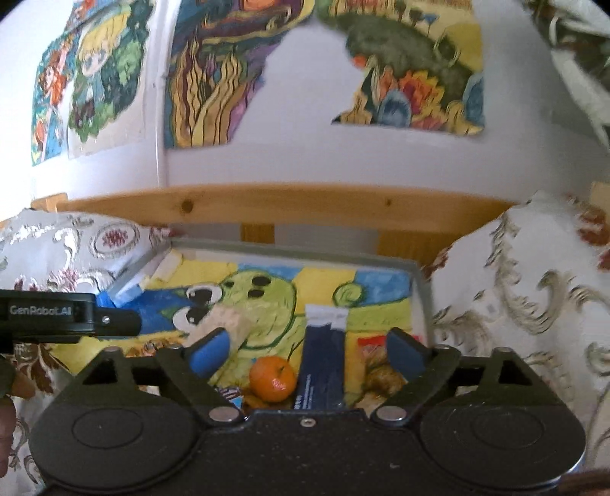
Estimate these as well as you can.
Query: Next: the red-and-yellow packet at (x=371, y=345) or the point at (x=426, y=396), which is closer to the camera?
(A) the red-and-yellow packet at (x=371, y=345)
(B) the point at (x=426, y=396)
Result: (B)
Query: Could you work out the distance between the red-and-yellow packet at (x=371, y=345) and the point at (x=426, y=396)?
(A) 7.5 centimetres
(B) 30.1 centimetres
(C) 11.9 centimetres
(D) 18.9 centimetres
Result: (D)
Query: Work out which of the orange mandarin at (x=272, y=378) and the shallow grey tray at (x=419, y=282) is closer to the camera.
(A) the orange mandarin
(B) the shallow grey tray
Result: (A)
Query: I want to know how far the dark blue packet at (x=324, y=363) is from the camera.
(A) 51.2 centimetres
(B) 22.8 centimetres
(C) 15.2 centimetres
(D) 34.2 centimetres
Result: (B)
